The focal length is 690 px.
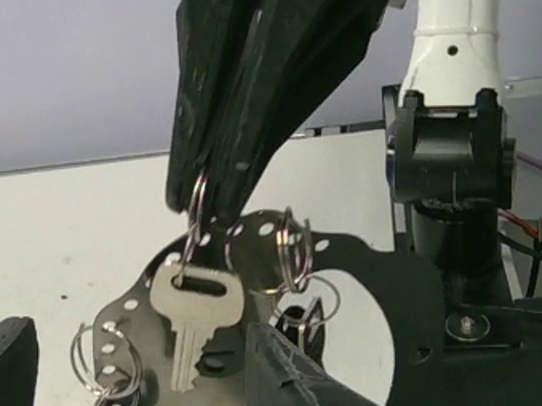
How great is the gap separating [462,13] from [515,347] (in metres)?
0.232

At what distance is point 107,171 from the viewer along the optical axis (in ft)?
2.675

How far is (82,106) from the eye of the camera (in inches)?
34.45

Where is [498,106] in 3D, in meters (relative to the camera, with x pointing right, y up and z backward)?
(0.146, 0.062, -0.488)

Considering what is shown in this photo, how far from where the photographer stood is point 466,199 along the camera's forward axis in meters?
0.498

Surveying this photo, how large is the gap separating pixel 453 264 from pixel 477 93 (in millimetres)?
135

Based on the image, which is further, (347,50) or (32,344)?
(347,50)

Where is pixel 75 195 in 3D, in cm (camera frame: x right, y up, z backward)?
(-22.7, 0.9, -78.3)

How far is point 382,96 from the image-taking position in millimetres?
840

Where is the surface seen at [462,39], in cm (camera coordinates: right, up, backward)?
(12.3, 10.7, -48.8)

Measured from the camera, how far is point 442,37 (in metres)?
0.491

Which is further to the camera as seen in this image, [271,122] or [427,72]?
[427,72]

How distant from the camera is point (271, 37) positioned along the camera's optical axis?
164 millimetres

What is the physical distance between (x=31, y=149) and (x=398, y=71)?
0.484 metres

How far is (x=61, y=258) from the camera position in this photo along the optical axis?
0.688 m

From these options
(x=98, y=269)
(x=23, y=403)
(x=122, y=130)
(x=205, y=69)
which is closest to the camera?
(x=23, y=403)

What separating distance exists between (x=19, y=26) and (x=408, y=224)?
0.534 m

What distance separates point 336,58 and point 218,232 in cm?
6.4

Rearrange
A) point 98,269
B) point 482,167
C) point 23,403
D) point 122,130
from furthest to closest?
1. point 122,130
2. point 98,269
3. point 482,167
4. point 23,403

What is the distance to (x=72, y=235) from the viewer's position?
28.27 inches

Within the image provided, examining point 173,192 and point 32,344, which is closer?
point 32,344

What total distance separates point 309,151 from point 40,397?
0.399 m

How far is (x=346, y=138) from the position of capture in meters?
0.792
